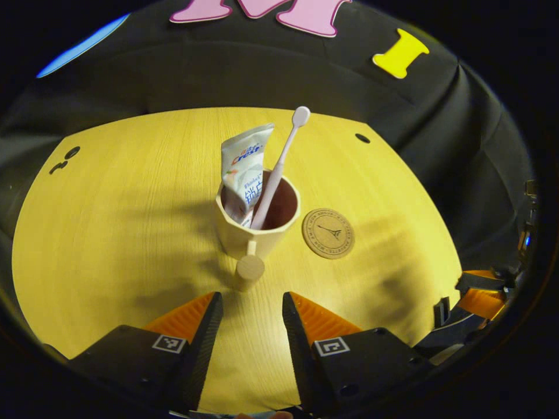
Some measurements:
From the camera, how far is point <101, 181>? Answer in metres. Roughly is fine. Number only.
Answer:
0.21
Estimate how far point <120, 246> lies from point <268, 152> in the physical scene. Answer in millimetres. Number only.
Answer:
318
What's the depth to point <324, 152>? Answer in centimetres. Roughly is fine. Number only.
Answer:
41
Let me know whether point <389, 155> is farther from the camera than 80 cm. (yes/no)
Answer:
no
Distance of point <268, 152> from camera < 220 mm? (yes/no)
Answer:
no
